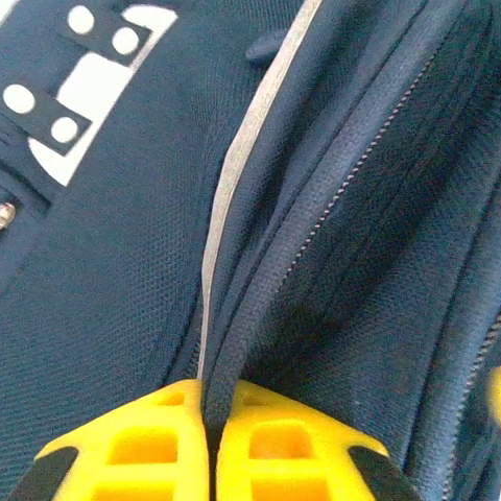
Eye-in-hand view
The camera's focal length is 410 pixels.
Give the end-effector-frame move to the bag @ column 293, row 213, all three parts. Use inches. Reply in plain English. It needs 1 inch right, 2 inches up and 0 inches back.
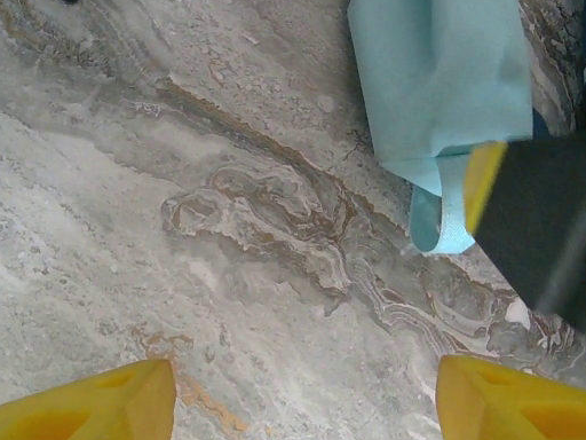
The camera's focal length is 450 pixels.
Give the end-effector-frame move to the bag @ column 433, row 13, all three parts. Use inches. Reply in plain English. It needs 3 inches right, 3 inches up and 7 inches forward.
